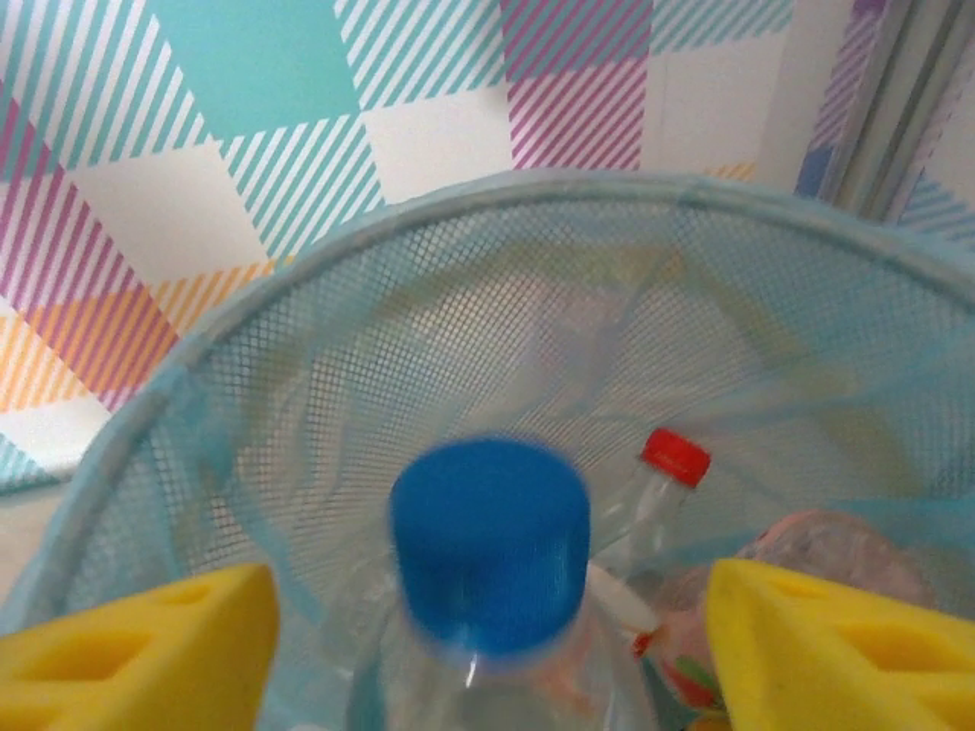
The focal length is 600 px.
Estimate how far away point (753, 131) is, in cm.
40.9
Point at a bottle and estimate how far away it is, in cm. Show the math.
Pixel: (672, 465)
Edge pixels: (620, 490), (674, 522)
Size in pixels = sqrt((674 - 620)^2 + (522 - 490)^2) = 63 px
True size: about 2.9 cm
Depth = focal length * true size / size in pixels = 600 * 2.9 / 63 = 27.6 cm
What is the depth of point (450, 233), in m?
0.23
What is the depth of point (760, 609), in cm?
7.6
